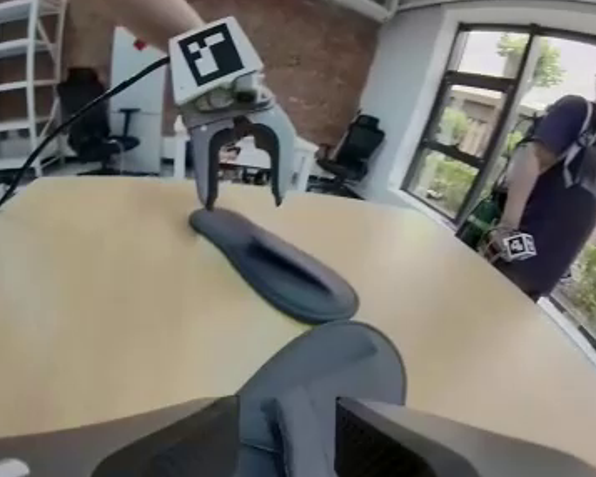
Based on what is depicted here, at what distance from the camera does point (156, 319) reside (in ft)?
0.62

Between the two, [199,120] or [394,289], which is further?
[394,289]

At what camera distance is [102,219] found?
11.75 inches

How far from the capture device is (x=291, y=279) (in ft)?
0.87

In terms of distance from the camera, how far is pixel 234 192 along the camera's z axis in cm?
49.9

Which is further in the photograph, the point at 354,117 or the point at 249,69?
the point at 354,117

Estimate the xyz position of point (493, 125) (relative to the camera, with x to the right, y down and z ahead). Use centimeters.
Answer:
(181.5, -110.7, 196.6)

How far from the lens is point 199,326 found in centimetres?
19.5

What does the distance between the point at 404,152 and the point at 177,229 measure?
9.708ft

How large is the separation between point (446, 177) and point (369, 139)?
0.97 m

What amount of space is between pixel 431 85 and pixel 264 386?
3.22 metres

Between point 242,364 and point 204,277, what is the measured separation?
0.363 feet

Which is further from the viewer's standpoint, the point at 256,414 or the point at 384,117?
the point at 384,117

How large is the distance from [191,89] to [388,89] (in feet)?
11.09

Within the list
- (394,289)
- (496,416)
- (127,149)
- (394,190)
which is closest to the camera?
(496,416)

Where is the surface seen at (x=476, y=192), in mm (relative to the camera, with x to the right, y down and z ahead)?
(1691, -477, 2124)

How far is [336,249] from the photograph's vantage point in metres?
0.39

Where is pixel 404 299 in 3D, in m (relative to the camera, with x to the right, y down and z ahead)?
(0.144, 0.079, 0.315)

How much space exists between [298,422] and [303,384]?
1.15 inches

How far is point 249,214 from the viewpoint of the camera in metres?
0.42

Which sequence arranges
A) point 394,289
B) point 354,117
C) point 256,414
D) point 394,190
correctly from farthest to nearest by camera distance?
point 354,117
point 394,190
point 394,289
point 256,414

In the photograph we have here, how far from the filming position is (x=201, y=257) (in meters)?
0.28

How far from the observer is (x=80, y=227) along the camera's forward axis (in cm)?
26.8
